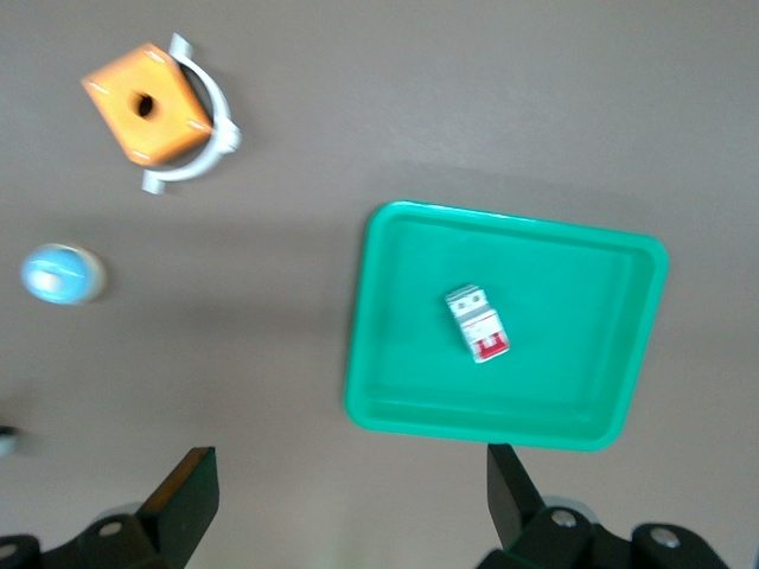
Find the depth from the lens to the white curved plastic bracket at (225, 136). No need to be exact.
0.46 metres

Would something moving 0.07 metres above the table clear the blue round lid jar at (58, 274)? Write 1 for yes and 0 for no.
1

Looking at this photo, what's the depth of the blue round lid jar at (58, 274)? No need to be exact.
0.46 metres

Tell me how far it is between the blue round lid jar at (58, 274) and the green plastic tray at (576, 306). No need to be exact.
0.55 metres

